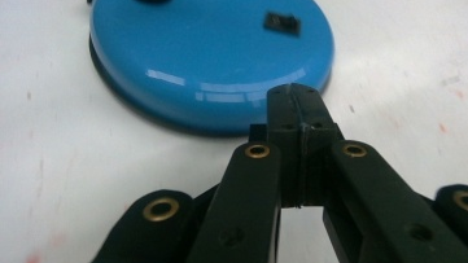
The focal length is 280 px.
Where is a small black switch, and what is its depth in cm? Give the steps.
Pixel: (283, 22)
Opposite edges: (265, 19), (300, 26)
Apparent size = sqrt((300 - 265)^2 + (26 - 19)^2) = 36 px
Actual size ≈ 2.1 cm
Distance = focal length * actual size / apparent size = 280 * 2.1 / 36 = 16.3 cm
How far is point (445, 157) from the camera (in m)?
0.170
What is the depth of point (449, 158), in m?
0.170
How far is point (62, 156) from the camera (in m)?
0.122
